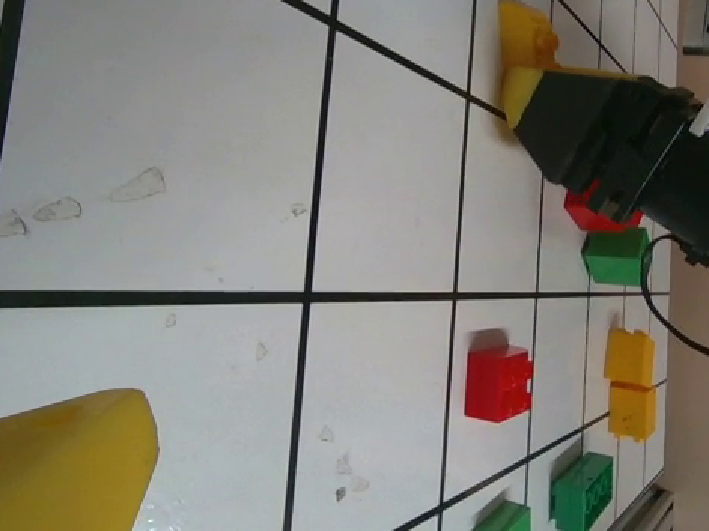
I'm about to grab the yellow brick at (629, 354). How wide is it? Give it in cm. 3.6 cm wide.
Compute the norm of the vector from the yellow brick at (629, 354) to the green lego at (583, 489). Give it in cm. Best guess: 13.4 cm.
